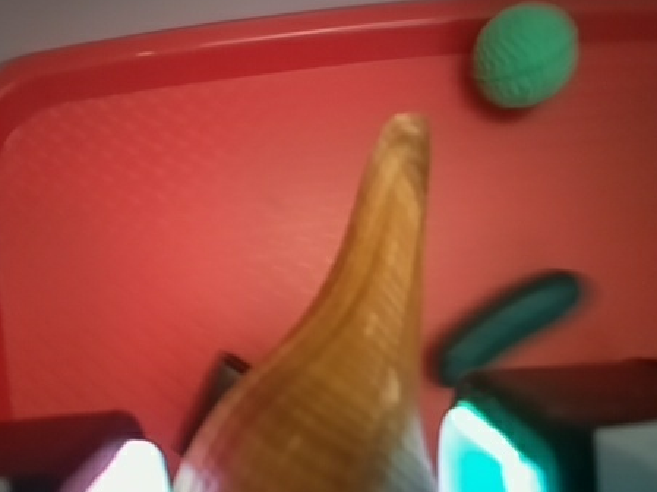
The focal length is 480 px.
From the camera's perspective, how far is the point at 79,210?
0.206m

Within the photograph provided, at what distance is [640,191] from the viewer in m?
0.222

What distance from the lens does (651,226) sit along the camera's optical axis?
0.221 m

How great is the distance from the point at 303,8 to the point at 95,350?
0.565 ft

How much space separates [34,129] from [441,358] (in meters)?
0.202

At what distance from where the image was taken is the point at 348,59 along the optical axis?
0.217 metres

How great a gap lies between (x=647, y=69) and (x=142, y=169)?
239 mm

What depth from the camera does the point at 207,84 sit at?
0.215m

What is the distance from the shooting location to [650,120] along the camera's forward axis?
0.226 meters

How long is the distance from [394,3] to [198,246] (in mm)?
136

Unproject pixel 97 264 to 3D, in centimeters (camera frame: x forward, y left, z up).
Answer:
(20.3, 10.0, -0.8)

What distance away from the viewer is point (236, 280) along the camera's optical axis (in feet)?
0.675

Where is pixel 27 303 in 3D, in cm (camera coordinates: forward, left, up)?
(20.0, 13.2, -2.5)

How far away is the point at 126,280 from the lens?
20.3 centimetres

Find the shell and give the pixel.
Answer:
(334, 429)
